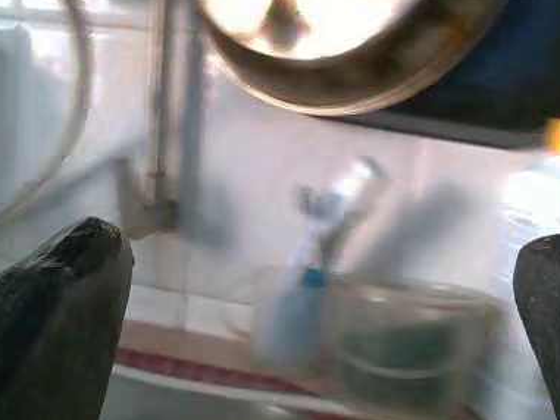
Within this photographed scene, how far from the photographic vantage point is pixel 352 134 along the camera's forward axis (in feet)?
1.649

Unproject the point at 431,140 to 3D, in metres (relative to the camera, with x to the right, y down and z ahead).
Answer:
(0.124, -0.058, 0.491)

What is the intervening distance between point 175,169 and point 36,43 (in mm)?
179

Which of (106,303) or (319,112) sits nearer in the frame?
(106,303)

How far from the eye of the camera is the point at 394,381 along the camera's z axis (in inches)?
15.85

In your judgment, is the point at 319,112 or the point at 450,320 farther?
the point at 319,112

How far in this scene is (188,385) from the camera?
46.3 centimetres

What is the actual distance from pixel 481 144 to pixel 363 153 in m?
0.094

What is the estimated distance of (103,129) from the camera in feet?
1.787

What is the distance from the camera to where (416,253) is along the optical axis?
0.504 metres

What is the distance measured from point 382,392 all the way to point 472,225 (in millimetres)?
167

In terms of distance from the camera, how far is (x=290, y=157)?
515 mm

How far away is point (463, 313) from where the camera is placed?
0.421 meters

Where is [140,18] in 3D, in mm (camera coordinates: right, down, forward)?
(-124, -170, 526)

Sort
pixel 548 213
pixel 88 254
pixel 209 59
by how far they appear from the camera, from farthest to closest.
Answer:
pixel 209 59 > pixel 548 213 > pixel 88 254

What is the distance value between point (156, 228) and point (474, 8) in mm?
297

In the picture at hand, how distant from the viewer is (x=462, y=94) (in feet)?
1.433

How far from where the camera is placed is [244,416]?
453mm

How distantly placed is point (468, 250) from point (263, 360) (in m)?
0.192

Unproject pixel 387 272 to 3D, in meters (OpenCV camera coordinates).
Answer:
(0.092, 0.053, 0.511)

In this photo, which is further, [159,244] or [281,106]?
[159,244]

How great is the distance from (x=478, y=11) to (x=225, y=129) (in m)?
0.227

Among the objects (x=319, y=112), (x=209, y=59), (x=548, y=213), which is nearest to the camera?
(x=548, y=213)
